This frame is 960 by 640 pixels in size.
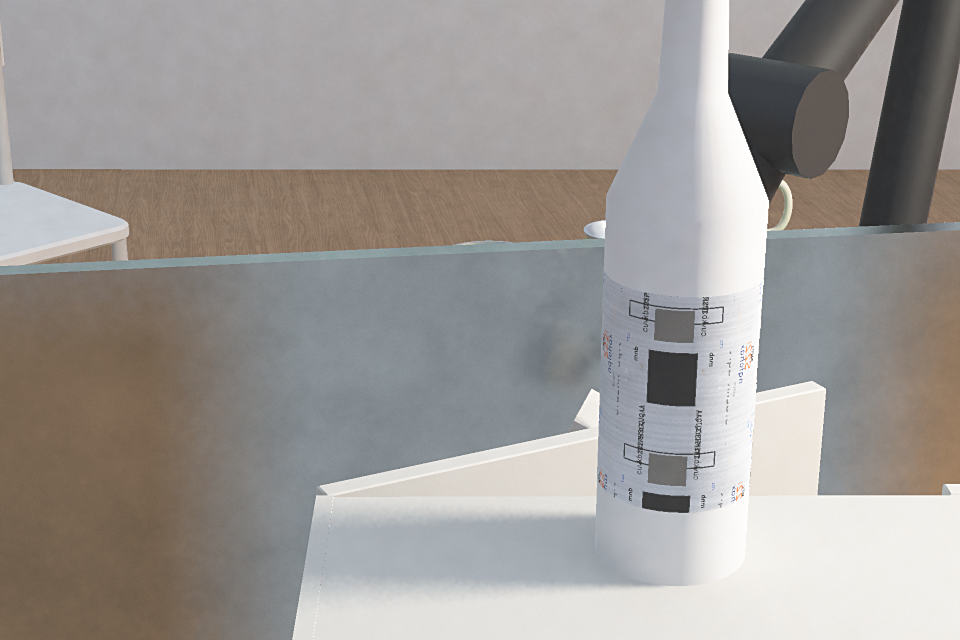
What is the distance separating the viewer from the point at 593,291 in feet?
4.219

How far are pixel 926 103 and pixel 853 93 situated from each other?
3.745 metres

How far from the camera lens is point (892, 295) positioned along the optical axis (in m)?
1.328

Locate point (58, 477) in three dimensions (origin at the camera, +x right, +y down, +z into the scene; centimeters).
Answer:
(-31.6, 11.8, 126.8)

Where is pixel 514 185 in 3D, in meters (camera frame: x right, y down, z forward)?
(0.102, -0.398, 5.011)

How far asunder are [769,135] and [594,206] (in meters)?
3.671

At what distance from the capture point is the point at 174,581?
131.4 cm

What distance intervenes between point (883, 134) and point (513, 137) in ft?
12.059

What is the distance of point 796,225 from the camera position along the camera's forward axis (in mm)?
4655

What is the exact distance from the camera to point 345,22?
16.436 ft

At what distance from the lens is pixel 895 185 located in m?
1.488

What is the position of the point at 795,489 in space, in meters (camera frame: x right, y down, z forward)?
(0.201, 0.108, 1.077)

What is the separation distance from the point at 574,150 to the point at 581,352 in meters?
3.900

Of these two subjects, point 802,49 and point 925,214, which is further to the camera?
point 925,214

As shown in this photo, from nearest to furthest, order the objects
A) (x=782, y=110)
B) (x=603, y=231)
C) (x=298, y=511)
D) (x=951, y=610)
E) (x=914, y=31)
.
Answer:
(x=951, y=610)
(x=782, y=110)
(x=298, y=511)
(x=914, y=31)
(x=603, y=231)

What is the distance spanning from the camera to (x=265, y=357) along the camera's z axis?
1262mm

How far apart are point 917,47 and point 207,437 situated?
696 mm

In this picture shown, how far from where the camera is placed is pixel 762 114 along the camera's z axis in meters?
1.152

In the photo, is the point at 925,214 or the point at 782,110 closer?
the point at 782,110

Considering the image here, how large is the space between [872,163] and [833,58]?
326 mm

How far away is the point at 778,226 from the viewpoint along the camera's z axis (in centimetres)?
210.3

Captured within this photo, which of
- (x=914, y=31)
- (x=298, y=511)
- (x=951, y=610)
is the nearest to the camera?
(x=951, y=610)
